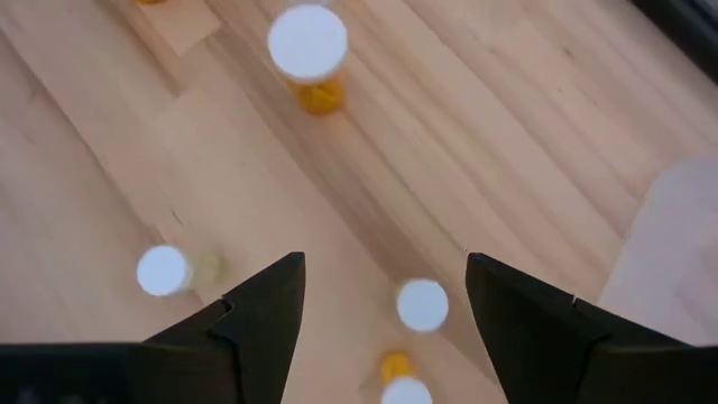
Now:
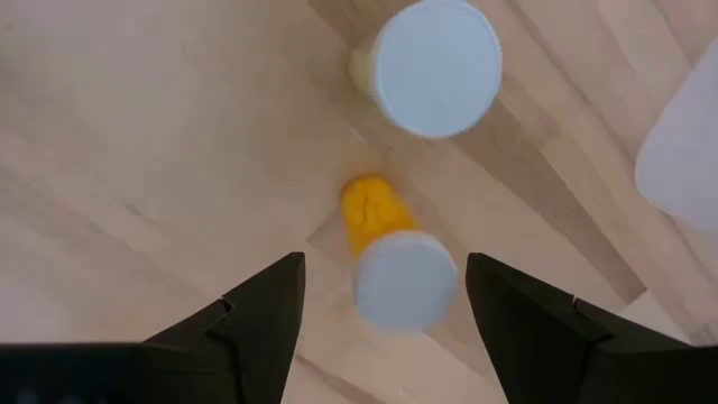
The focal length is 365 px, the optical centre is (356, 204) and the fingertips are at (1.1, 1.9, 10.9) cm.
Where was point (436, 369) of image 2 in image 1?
out of view
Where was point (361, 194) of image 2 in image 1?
[391, 363]
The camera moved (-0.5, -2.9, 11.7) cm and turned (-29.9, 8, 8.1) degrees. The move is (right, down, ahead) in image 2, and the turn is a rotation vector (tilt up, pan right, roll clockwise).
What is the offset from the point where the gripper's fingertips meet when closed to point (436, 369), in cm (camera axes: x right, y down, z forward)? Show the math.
Same point in image 1: out of view, so can't triangulate
Depth: about 18.0 cm
Right of the camera = (x - centre x) * depth / focal length = (436 - 356) * 18.0 / 365 = 3.9 cm
Down from the camera = (y - centre y) * depth / focal length = (369 - 204) * 18.0 / 365 = 8.1 cm
Offset = (right, down, depth) - fingertips = (3.9, 8.1, 18.0) - (1.1, 1.9, 10.9) = (2.8, 6.2, 7.1) cm
Between the fingers? no
